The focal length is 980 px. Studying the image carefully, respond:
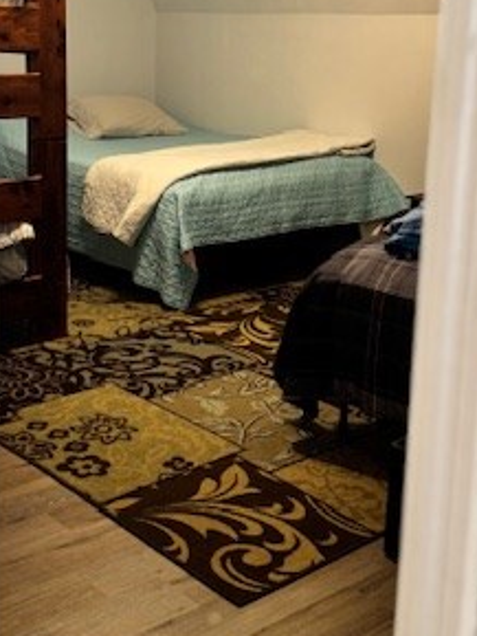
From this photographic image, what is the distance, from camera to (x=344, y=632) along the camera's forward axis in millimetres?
2255

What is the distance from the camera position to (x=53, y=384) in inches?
141

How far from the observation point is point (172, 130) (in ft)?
19.7

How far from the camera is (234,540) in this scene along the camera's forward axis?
103 inches

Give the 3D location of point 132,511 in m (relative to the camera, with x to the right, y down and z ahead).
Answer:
(-0.29, 0.52, 2.72)

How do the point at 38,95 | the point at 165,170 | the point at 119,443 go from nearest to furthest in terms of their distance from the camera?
the point at 119,443 < the point at 38,95 < the point at 165,170

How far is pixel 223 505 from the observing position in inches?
110

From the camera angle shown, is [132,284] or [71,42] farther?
[71,42]

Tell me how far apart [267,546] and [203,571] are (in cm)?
20

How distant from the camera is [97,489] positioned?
2.83 m

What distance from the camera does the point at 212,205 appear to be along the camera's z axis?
4.43m

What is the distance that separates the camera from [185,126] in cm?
638

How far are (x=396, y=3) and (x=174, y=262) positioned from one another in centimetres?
195

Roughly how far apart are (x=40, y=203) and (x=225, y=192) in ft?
3.26

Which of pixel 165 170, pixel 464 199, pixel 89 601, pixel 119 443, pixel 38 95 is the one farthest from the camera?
pixel 165 170

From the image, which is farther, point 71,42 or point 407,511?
point 71,42

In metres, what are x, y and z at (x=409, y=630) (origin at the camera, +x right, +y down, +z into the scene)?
(0.13, 0.23, 0.76)

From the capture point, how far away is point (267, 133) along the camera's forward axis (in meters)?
5.95

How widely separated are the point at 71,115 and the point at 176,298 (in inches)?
71.9

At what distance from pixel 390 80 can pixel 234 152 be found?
3.37 ft

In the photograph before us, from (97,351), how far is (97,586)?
1656 millimetres

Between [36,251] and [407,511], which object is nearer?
[407,511]

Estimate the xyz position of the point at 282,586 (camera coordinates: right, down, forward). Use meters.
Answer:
(0.10, 0.63, 2.42)
